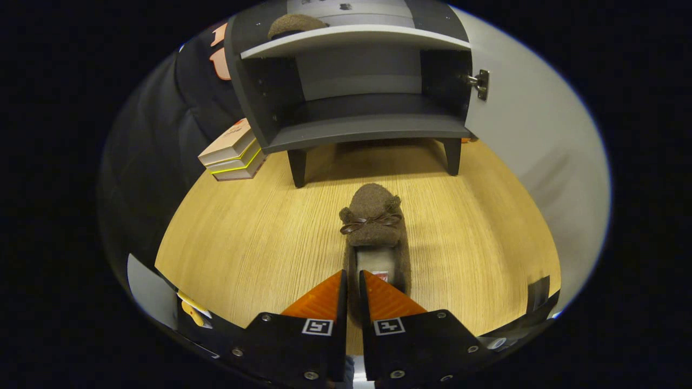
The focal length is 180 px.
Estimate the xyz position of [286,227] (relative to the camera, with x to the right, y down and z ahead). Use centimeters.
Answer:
(-10.4, 4.7, 27.1)

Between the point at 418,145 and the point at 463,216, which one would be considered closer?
the point at 463,216

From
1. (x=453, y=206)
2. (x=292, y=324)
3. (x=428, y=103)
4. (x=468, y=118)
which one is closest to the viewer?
(x=292, y=324)

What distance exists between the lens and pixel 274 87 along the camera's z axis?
230 mm

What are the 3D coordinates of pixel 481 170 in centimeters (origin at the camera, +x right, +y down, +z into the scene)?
(27.9, -7.5, 29.8)

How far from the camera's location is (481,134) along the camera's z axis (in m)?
0.18

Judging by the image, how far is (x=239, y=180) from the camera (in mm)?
393

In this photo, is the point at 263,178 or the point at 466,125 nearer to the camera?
the point at 466,125

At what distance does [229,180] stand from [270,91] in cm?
30.6

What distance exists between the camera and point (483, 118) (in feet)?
0.52

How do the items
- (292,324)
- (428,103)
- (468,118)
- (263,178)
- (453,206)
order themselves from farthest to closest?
1. (263,178)
2. (428,103)
3. (453,206)
4. (468,118)
5. (292,324)

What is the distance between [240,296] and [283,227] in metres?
0.15

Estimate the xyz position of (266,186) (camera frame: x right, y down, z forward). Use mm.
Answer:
(-184, -39, 354)

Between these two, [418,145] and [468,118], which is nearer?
[468,118]

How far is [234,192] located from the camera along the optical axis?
362mm

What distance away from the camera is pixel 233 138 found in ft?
1.09

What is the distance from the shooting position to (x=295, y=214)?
11.34 inches

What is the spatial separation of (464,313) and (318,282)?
19.5 centimetres

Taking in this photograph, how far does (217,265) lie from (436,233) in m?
0.37

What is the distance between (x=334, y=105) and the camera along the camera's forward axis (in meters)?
0.33

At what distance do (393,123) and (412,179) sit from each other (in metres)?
0.12

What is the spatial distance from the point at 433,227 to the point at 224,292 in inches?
13.88

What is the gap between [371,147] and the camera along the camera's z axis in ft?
1.29
